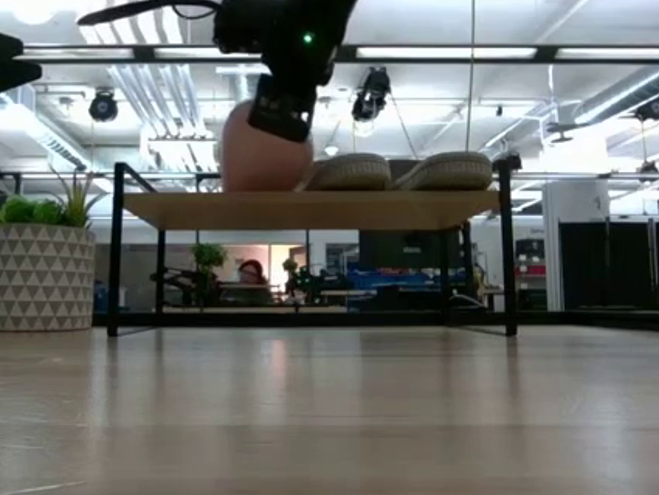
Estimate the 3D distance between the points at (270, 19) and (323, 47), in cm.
5.2
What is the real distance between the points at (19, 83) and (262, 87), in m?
0.221
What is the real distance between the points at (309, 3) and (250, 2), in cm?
7.5
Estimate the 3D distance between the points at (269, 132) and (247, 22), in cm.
9.8
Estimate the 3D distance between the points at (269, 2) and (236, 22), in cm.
5.1
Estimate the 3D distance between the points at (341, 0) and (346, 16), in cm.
2.1
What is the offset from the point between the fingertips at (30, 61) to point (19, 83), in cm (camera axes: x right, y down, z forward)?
-2.4, 0.9, 3.0
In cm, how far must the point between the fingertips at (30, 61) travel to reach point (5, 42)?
4.1
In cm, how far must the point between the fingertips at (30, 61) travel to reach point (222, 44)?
16.3
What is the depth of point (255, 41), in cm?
44.2
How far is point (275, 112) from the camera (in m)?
0.432
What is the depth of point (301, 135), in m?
0.440
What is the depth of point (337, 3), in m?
0.405
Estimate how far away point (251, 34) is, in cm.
44.7
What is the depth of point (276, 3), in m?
0.456
